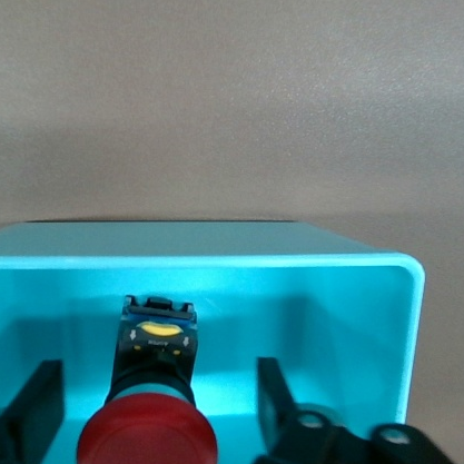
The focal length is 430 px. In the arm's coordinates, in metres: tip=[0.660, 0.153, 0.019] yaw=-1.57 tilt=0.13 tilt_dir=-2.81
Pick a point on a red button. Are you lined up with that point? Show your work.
Red button: pixel (149, 450)
Spot straight below the gripper: (162, 343)
Gap right in the image ≈ -0.002 m
Gap up in the image ≈ 0.014 m, ignoring height (the point only appears below the landing spot because of the viewpoint)
Image right, in the arm's axes = (cos(yaw), sin(yaw)) = (cos(-1.57), sin(-1.57)) = (0.001, -1.000)
Image up, in the arm's axes = (-sin(yaw), cos(yaw)) = (1.000, 0.001)
Move = gap right × image right + gap up × image up = -0.002 × (0.001, -1.000) + 0.014 × (1.000, 0.001) = (0.014, 0.002) m
New position = tip + move = (0.660, 0.153) + (0.014, 0.002) = (0.674, 0.155) m
Length of the move = √(0.014² + 0.002²) = 0.014 m
Lined up (within 0.02 m)? 0.014 < 0.02, so yes
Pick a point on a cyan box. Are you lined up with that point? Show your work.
Cyan box: pixel (151, 263)
Spot straight below the gripper: (162, 343)
Gap right in the image ≈ 0.000 m
Gap up in the image ≈ 0.060 m
Image right, in the arm's axes = (cos(yaw), sin(yaw)) = (cos(-1.57), sin(-1.57)) = (0.001, -1.000)
Image up, in the arm's axes = (-sin(yaw), cos(yaw)) = (1.000, 0.001)
Move = gap right × image right + gap up × image up = 0.000 × (0.001, -1.000) + 0.060 × (1.000, 0.001) = (0.060, 0.000) m
New position = tip + move = (0.660, 0.153) + (0.060, 0.000) = (0.720, 0.153) m
Length of the move = √(0.060² + 0.000²) = 0.060 m
Lined up (within 0.02 m)? 0.060 ≥ 0.02, so no
